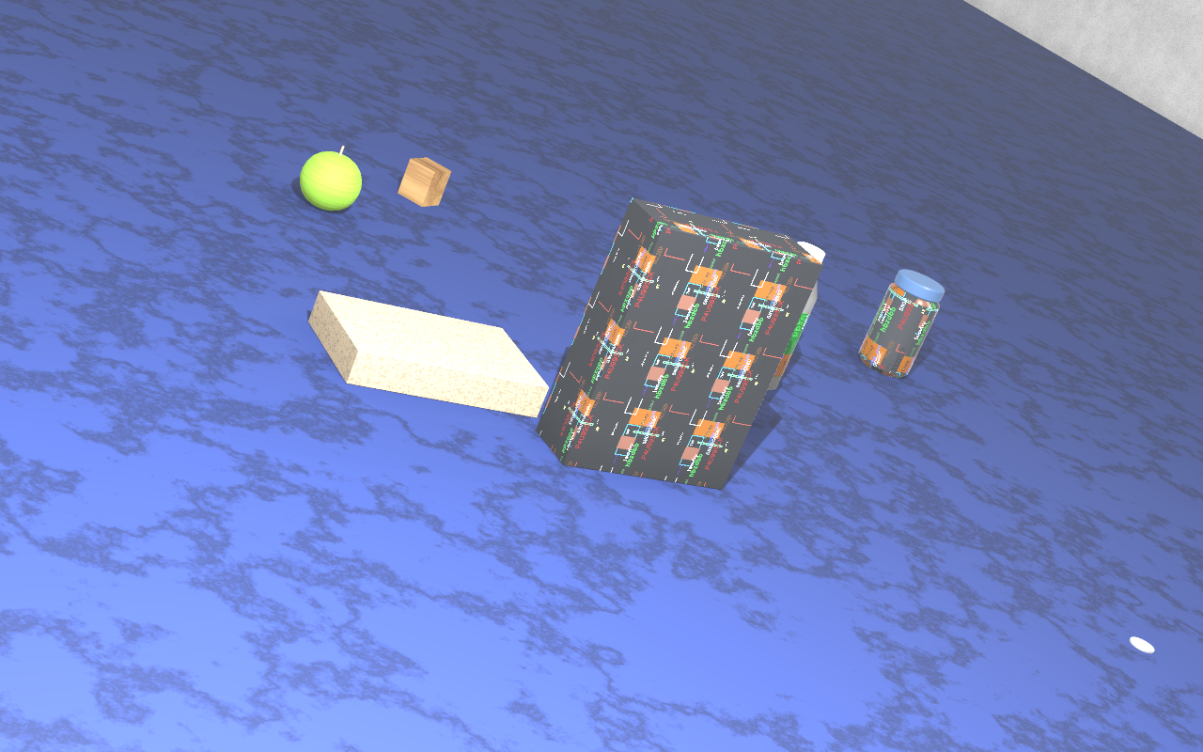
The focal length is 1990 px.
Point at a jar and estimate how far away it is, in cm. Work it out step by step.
Position in the image: (901, 323)
Edge pixels: (878, 371), (924, 275)
Apparent size = √((924 - 878)² + (371 - 275)²) = 106 px
True size ≈ 11.7 cm
Distance from the camera = focal length × true size / apparent size = 1990 × 11.7 / 106 = 219.7 cm
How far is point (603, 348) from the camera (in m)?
1.595
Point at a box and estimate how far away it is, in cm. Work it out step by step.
Position in the image: (426, 355)
Edge pixels: (316, 333), (543, 380)
Apparent size = √((543 - 316)² + (380 - 333)²) = 232 px
True size ≈ 19.4 cm
Distance from the camera = focal length × true size / apparent size = 1990 × 19.4 / 232 = 166.4 cm
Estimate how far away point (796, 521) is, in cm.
170.6
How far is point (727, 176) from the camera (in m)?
2.816
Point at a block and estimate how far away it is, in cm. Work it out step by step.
Position in the image: (424, 181)
Edge pixels: (416, 203), (432, 161)
Apparent size = √((432 - 416)² + (203 - 161)²) = 45 px
True size ≈ 4.8 cm
Distance from the camera = focal length × true size / apparent size = 1990 × 4.8 / 45 = 212.3 cm
